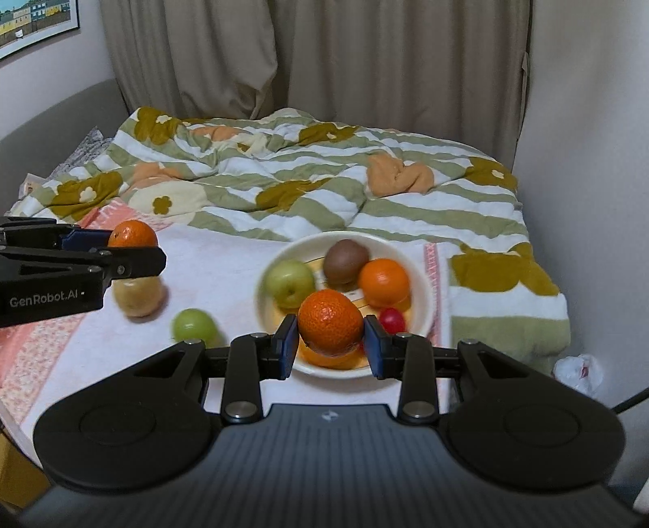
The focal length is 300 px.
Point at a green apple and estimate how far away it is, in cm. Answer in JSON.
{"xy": [289, 281], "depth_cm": 31.2}
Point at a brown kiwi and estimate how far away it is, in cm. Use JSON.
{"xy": [345, 257], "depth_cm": 35.0}
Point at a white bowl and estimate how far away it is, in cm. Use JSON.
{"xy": [309, 248], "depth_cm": 38.7}
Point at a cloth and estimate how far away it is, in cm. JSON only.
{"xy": [442, 68], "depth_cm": 106.8}
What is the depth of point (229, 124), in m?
1.292
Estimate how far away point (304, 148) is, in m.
1.079
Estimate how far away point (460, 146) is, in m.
1.131
